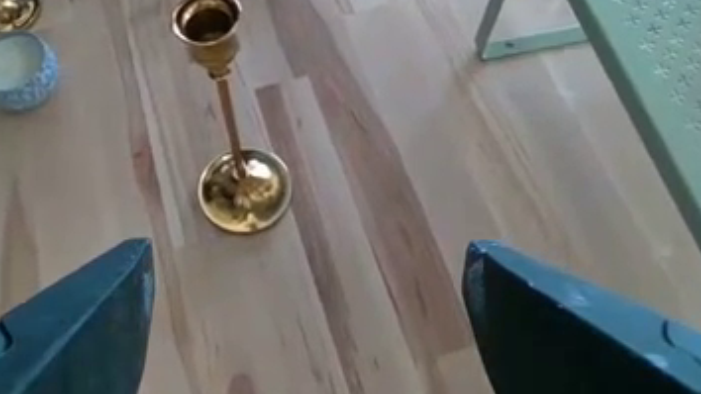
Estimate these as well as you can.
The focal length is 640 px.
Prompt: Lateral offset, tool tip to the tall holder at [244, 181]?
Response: To be in line with the tall holder at [244, 181], the fingertips should slide 0.022 metres left.

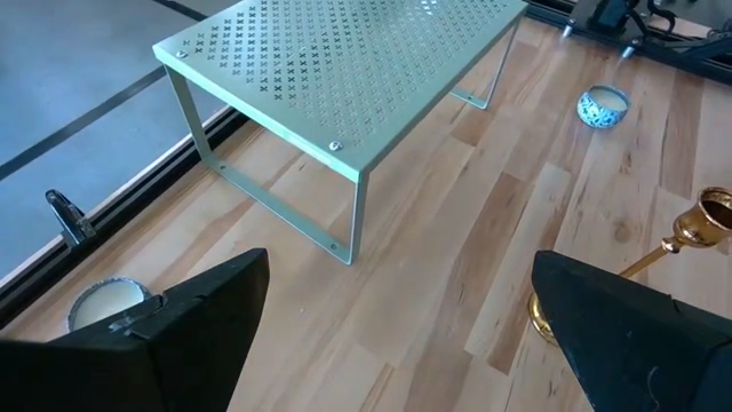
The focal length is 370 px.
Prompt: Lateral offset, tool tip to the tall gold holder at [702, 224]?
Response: To be in line with the tall gold holder at [702, 224], the fingertips should slide 0.180 metres right.

